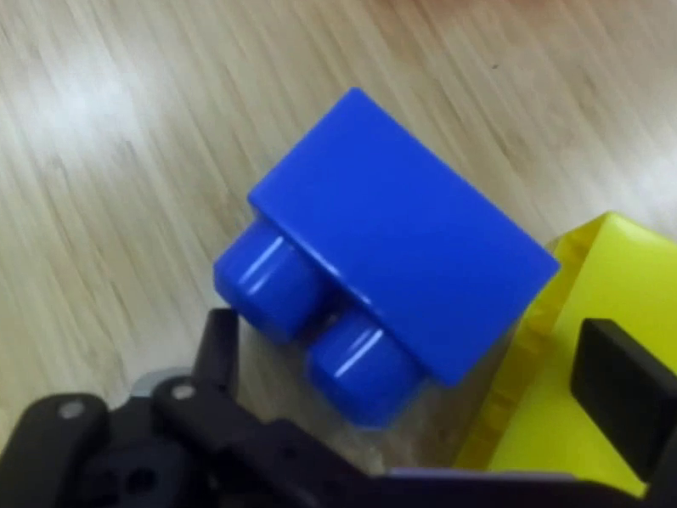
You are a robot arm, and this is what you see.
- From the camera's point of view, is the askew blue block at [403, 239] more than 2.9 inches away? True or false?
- True.
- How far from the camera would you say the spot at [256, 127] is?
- Approx. 8 inches.
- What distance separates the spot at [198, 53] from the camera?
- Approx. 8 inches.
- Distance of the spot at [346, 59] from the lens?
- Approx. 8 inches.
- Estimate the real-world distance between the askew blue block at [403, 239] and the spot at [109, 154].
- Approx. 4 inches.
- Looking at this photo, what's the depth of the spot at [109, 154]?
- Approx. 8 inches.
